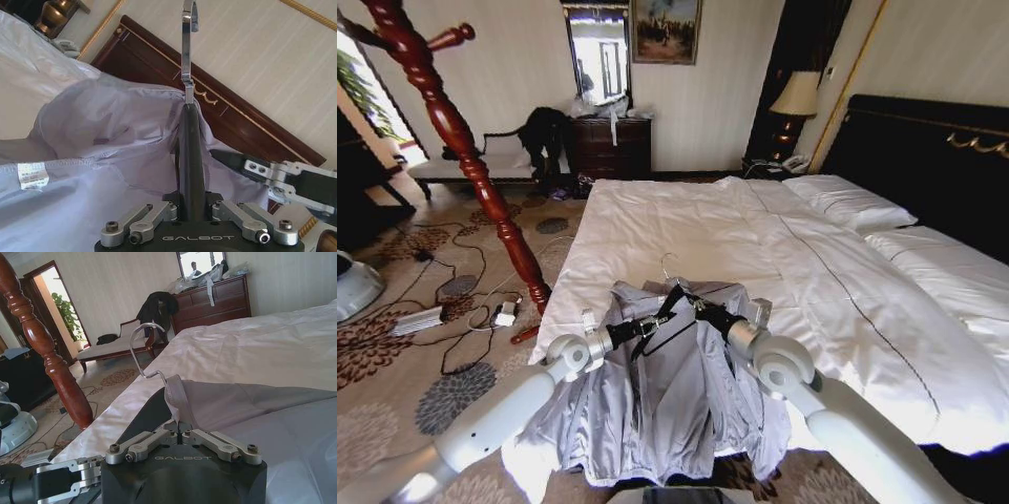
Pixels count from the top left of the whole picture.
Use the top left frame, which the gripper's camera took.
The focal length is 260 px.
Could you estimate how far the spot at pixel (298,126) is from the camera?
The spot at pixel (298,126) sits 1.770m from the camera.

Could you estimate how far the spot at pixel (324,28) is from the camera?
The spot at pixel (324,28) sits 1.834m from the camera.

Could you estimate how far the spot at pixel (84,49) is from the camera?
The spot at pixel (84,49) sits 2.493m from the camera.

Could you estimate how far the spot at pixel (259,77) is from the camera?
The spot at pixel (259,77) sits 1.921m from the camera.

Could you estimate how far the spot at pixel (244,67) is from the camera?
The spot at pixel (244,67) sits 1.973m from the camera.

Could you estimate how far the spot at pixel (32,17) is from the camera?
The spot at pixel (32,17) sits 3.278m from the camera.

